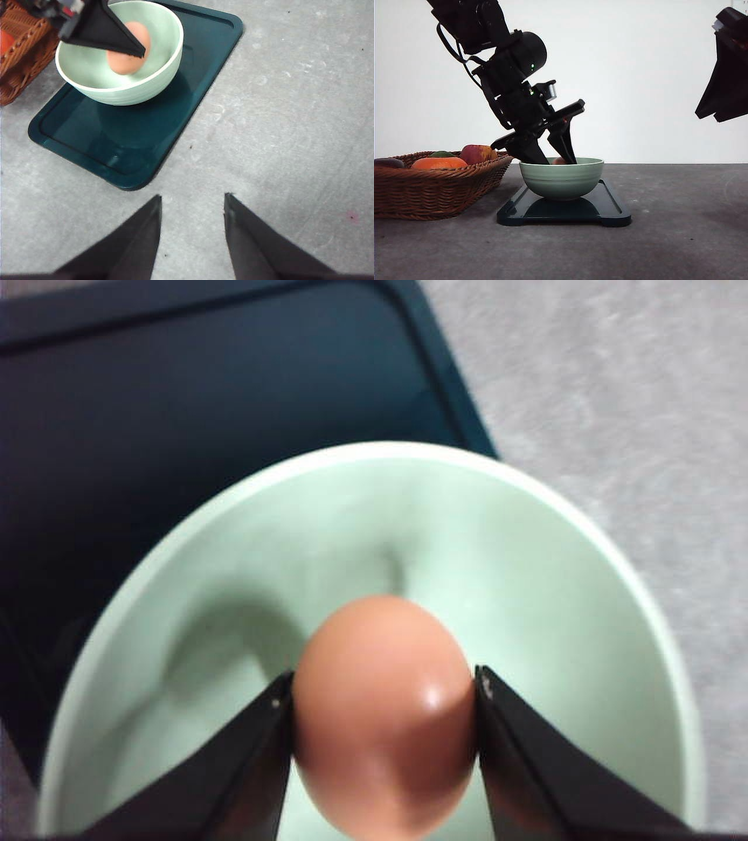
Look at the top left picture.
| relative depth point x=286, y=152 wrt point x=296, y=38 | -0.07 metres |
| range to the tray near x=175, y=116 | 0.29 metres |
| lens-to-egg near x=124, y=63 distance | 0.28 metres |
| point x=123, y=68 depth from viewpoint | 0.29 metres |
